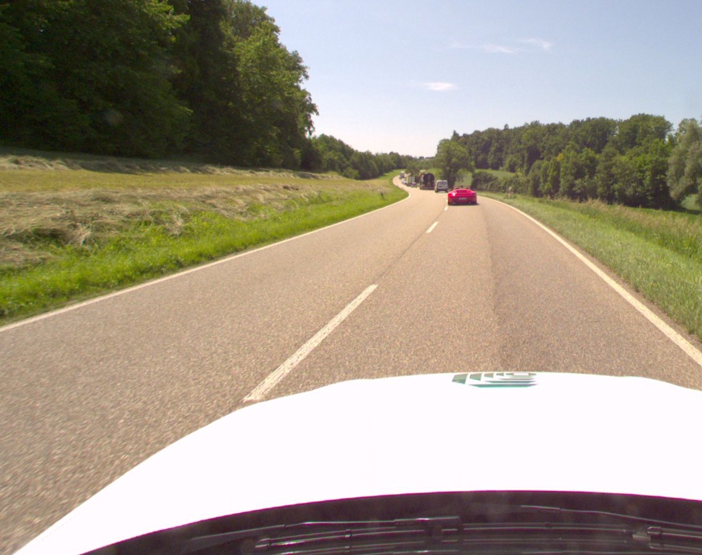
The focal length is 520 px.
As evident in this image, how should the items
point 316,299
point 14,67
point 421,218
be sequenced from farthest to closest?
point 14,67
point 421,218
point 316,299

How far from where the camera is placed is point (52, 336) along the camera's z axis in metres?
6.52

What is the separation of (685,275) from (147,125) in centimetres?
3317

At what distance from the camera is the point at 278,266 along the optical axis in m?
10.4

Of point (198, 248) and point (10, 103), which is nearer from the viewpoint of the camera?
point (198, 248)

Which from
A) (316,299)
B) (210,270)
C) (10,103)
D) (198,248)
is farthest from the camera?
(10,103)

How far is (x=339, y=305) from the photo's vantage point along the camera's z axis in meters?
6.85

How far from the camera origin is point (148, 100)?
2994 cm

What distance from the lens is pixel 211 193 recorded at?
67.7 feet

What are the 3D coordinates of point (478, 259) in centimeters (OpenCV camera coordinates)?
(246, -29, 971)

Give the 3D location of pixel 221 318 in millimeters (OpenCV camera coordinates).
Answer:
(-1356, 410, 6732)

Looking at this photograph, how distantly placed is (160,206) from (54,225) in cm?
454

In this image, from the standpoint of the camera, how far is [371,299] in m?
6.95

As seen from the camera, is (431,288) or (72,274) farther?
(72,274)

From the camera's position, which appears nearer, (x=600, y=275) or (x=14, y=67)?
(x=600, y=275)

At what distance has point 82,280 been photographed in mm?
9226

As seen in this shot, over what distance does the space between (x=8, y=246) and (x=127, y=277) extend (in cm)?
268

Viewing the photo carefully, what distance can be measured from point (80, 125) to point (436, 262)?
2442 centimetres

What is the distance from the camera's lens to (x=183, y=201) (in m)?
18.2

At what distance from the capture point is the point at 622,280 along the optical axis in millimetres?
7010

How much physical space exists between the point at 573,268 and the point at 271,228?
10.7m

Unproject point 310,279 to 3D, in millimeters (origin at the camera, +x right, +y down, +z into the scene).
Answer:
(-532, 1, 8839)

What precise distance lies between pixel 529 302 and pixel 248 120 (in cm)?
4742
